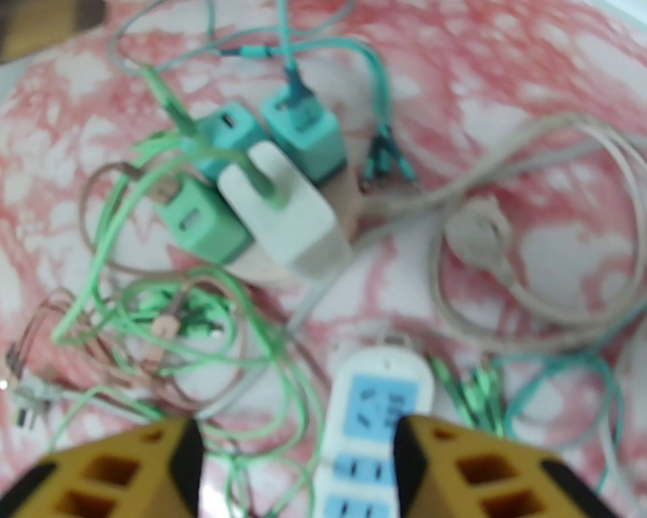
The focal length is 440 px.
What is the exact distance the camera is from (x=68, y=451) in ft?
0.21

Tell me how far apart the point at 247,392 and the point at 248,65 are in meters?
0.24

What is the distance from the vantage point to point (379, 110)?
0.28 m

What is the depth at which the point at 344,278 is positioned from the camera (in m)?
0.26

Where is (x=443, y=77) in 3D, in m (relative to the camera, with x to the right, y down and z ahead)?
(0.085, -0.124, 0.276)

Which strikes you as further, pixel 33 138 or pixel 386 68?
pixel 33 138

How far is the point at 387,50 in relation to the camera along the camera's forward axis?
0.957 ft

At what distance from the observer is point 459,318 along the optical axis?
235 millimetres

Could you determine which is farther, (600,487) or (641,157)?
(641,157)

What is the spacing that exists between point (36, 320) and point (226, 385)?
0.594 ft

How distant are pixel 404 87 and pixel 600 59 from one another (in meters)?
0.17

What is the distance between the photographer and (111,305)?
0.921 feet

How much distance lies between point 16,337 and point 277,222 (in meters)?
0.28

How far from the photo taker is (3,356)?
0.29 meters

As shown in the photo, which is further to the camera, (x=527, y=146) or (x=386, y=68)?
(x=386, y=68)

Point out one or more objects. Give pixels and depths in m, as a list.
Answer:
- white power strip (363, 382): 0.209 m

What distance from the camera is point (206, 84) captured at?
0.32m

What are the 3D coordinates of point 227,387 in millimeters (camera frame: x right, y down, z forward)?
(-57, 78, 251)
